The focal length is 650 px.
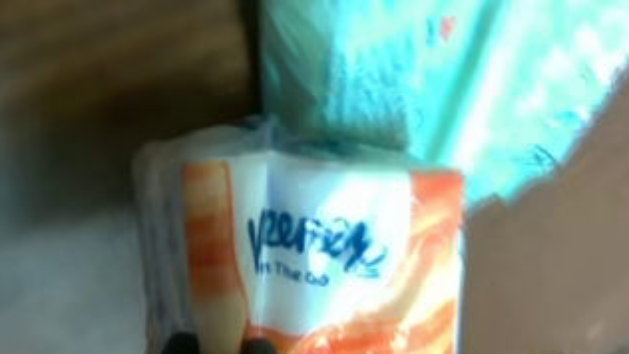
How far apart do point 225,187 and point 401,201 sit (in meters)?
0.03

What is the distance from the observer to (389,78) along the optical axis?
114 millimetres

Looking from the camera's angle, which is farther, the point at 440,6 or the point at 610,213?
the point at 610,213

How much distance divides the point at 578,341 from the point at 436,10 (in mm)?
311

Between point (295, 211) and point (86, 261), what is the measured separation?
5.9 cm

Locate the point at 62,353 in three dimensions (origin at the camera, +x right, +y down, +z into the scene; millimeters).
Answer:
(-56, 39, 139)

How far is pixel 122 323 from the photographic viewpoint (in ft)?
0.48

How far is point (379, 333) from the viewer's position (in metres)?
0.10

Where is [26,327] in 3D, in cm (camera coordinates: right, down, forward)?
(-5.9, 3.1, 12.8)

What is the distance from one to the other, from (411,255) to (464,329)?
7.10 inches

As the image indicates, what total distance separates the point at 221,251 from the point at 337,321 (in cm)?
2.1

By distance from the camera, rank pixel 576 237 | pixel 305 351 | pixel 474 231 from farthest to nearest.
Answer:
pixel 576 237 > pixel 474 231 > pixel 305 351

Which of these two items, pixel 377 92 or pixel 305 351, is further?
pixel 377 92

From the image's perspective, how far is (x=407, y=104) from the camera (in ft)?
0.39

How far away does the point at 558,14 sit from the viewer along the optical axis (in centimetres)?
12.9

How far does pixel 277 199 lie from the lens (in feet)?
0.29

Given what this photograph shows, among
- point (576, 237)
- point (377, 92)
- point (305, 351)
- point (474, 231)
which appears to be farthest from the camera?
point (576, 237)

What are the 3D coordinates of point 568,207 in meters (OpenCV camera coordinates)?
(0.092, 0.011, 0.253)

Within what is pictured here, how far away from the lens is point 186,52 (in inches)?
4.31

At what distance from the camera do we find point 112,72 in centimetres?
10.3

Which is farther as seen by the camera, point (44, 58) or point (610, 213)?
point (610, 213)

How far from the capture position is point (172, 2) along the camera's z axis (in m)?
0.10

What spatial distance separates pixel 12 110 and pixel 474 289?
0.625 feet
